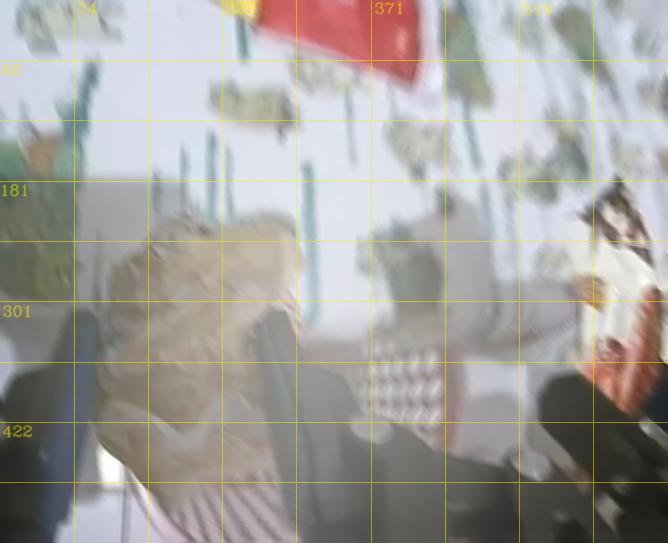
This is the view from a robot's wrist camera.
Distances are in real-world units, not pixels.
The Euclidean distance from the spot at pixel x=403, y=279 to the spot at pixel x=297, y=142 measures 8.2 cm.
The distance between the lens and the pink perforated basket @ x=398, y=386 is 46.3 cm.
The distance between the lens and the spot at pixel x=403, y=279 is 26.1 cm.
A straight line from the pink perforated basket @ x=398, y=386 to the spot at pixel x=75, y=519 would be 33.2 cm long.
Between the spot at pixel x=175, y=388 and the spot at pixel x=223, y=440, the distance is 1.6 cm.
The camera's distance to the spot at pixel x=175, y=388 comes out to 10.7 cm.
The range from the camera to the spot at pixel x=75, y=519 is 46.4 cm.
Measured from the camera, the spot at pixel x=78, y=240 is 20.2 cm away.
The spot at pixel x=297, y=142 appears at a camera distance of 25.4 cm.
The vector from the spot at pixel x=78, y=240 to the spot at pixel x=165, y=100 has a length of 7.6 cm.
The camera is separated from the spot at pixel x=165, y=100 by 23.0 cm.
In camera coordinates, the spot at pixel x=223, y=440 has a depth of 11.2 cm.
